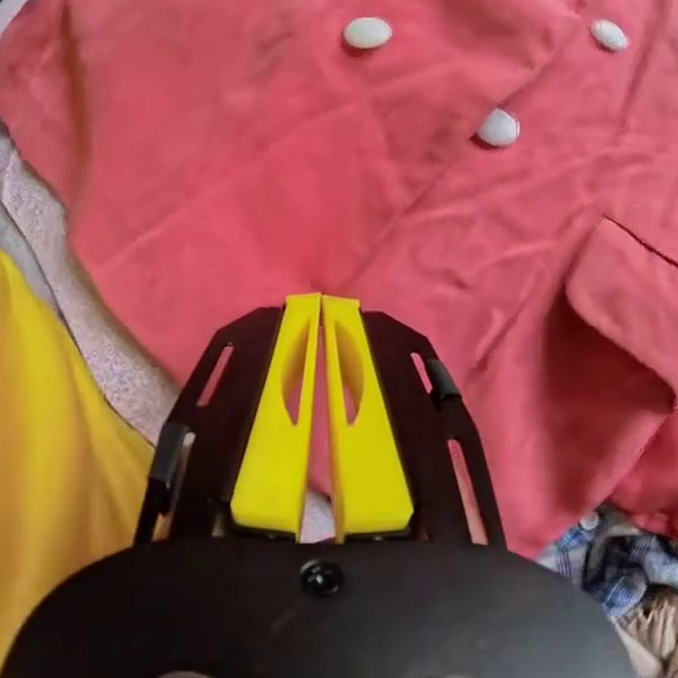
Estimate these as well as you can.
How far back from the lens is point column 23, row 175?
Close to 0.209 m.
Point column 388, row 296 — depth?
I'd say 0.204 m.
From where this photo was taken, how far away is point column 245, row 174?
0.187 m, roughly.
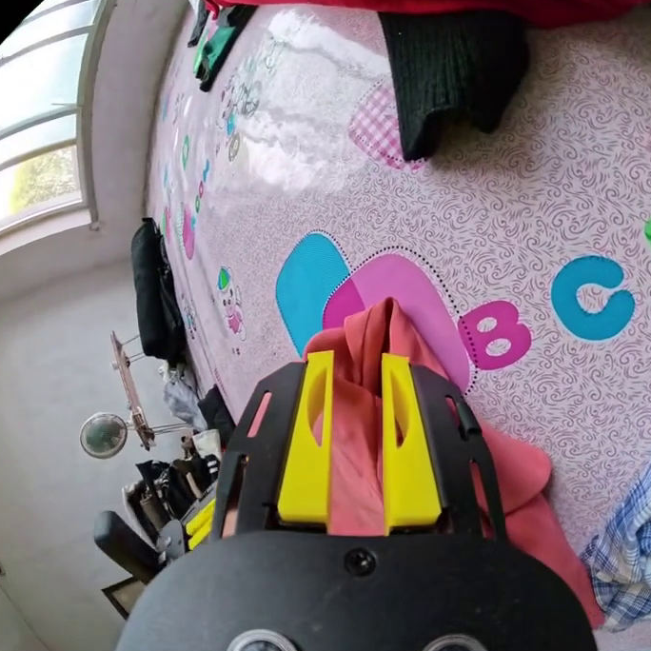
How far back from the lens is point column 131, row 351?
Close to 1.622 m.
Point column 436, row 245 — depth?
I'd say 0.162 m.
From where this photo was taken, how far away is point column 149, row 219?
1.160 m, roughly.
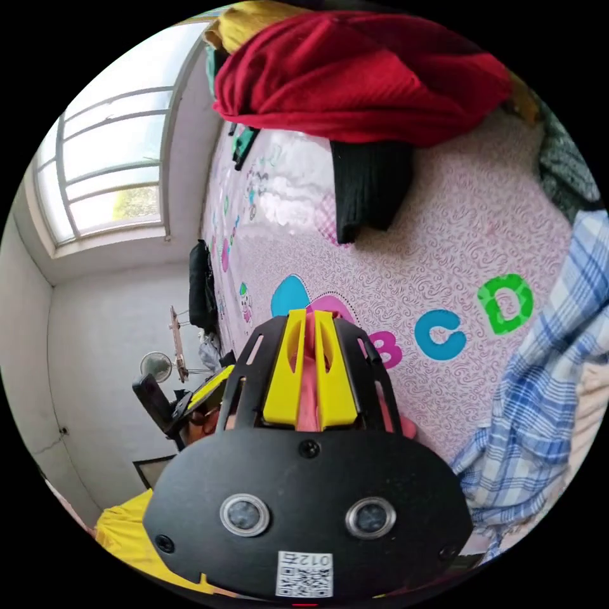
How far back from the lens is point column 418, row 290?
Close to 0.134 m.
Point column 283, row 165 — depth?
I'd say 0.269 m.
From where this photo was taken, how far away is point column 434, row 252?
0.117 m, roughly.
